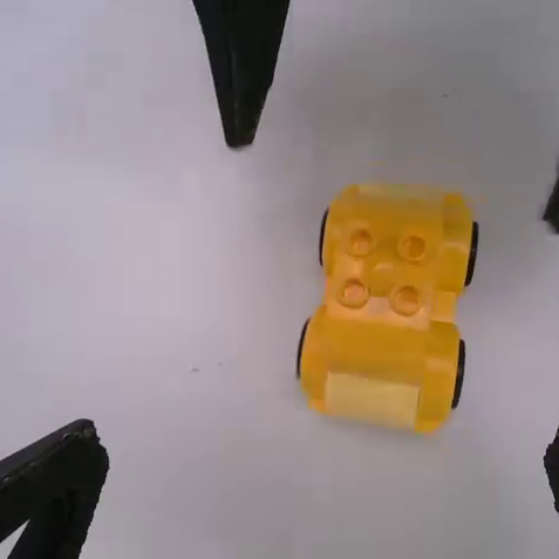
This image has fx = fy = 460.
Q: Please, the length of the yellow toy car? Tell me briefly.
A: Lengthwise, the yellow toy car comes in at around 85 mm.
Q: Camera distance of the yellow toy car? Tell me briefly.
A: Looking through the camera, the yellow toy car is about 151 mm away.
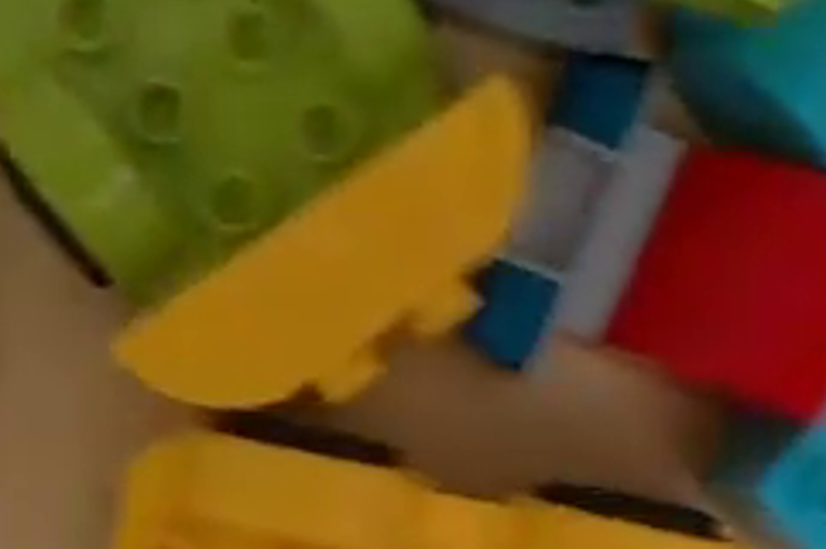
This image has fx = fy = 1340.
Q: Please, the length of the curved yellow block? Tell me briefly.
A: Lengthwise, the curved yellow block comes in at around 56 mm.
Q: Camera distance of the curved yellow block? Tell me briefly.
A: Looking through the camera, the curved yellow block is about 178 mm away.
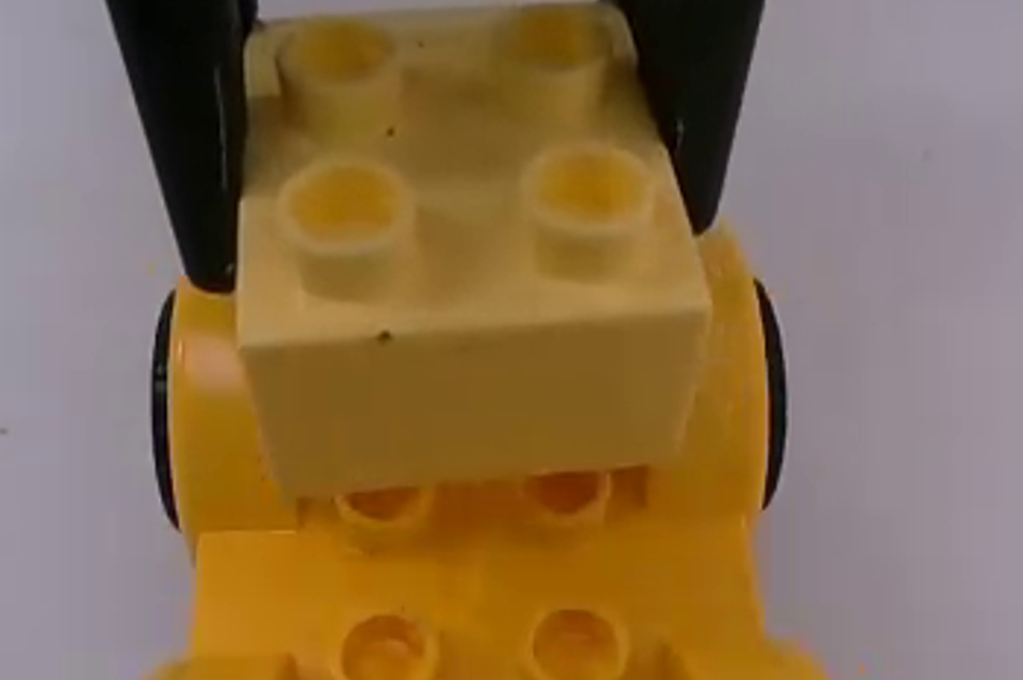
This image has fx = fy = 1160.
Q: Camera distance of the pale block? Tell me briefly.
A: Looking through the camera, the pale block is about 83 mm away.
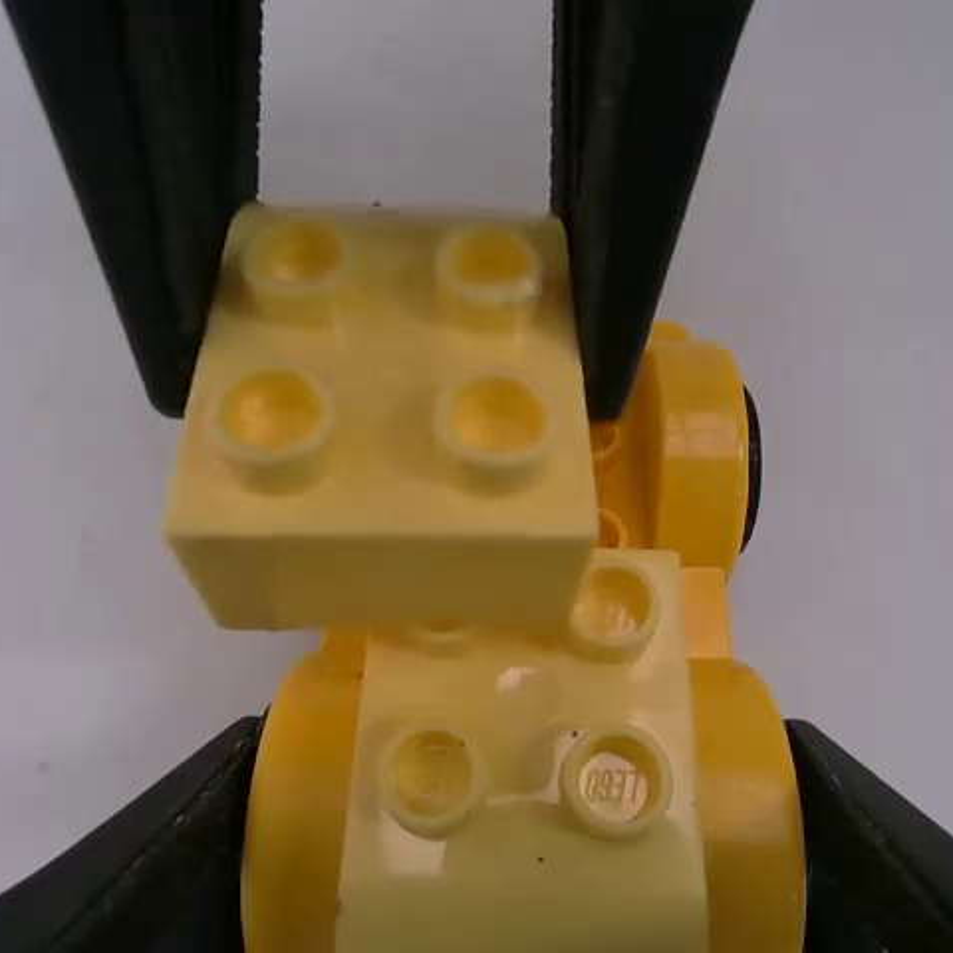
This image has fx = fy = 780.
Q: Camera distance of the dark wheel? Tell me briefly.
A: Looking through the camera, the dark wheel is about 103 mm away.
